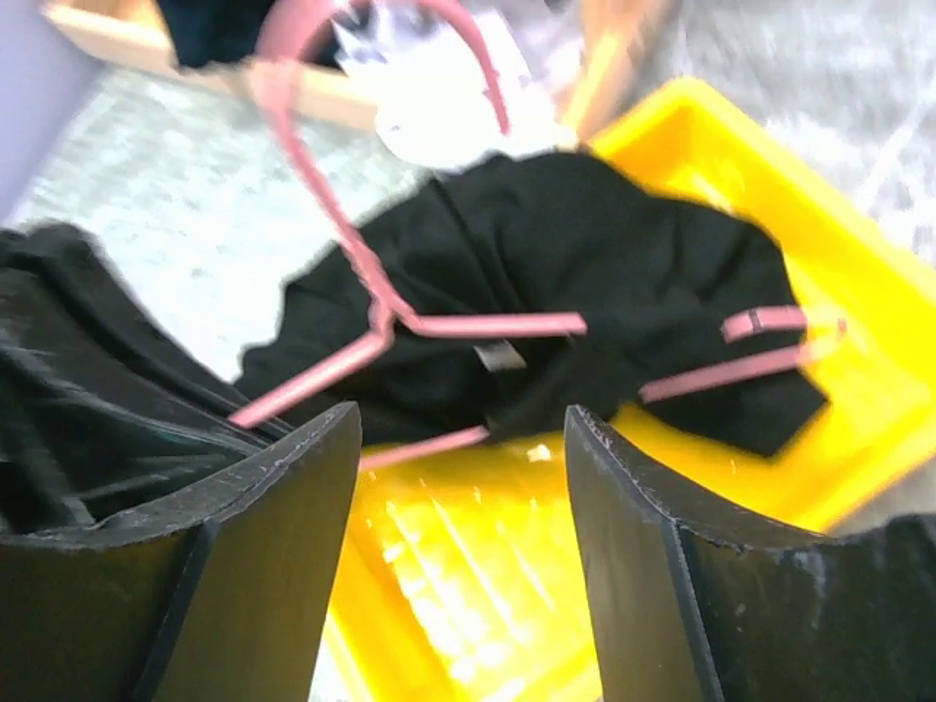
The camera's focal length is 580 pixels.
Would you say the black fabric at pixel x=550, y=233 is left or right of the gripper? Answer in a sentence.

Aligning the TCP with the black fabric at pixel x=550, y=233 requires a shift to the right.

What's the fingertip-to-target distance if the target is the yellow tray at pixel x=459, y=603? (Unit: millimeters) Answer in a sentence.

The separation between the fingertips and the yellow tray at pixel x=459, y=603 measures 248 mm.

